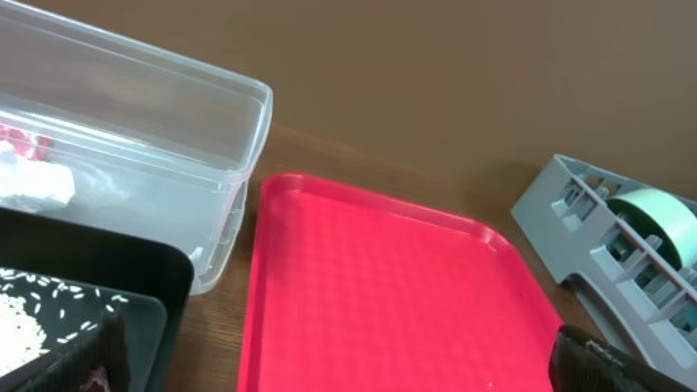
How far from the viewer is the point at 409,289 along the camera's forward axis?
407mm

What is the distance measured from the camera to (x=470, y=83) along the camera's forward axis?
600 mm

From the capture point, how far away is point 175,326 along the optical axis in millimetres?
254

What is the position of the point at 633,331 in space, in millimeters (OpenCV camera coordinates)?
(272, 129, 422)

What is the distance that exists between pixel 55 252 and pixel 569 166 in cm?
61.1

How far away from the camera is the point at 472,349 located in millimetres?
370

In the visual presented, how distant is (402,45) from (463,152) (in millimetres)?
185

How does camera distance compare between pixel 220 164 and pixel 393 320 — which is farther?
pixel 220 164

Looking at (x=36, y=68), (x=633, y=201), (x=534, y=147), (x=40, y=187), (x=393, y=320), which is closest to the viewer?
(x=40, y=187)

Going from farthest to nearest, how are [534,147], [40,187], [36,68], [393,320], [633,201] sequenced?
[534,147], [633,201], [36,68], [393,320], [40,187]

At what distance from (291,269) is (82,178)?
173 mm

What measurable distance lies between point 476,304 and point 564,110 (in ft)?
1.160

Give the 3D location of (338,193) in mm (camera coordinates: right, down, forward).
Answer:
(-11, -3, 489)

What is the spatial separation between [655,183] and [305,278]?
2.047ft

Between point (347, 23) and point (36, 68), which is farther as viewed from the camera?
point (347, 23)

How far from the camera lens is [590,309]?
1.596 ft

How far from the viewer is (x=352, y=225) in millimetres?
459

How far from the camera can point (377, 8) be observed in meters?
0.545

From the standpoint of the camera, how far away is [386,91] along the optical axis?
0.600m

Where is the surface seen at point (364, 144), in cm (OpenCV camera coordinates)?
(2.3, -7.5, 64.0)

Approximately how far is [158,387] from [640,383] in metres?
0.224

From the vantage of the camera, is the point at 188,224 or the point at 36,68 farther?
the point at 36,68

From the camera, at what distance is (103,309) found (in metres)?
0.274
